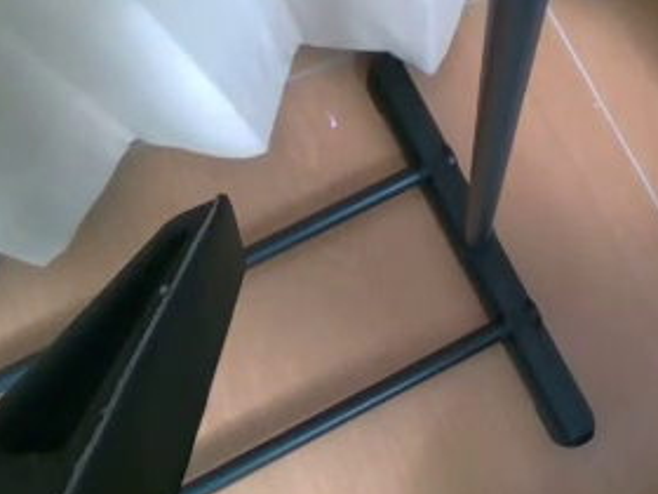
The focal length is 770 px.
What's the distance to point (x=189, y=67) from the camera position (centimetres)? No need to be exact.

57 centimetres.

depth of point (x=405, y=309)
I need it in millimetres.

726 millimetres.

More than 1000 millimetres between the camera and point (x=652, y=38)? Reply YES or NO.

NO.

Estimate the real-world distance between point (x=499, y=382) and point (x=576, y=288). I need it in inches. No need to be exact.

5 inches.

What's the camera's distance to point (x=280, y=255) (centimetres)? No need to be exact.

75 centimetres.

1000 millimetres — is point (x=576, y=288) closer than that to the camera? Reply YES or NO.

YES.

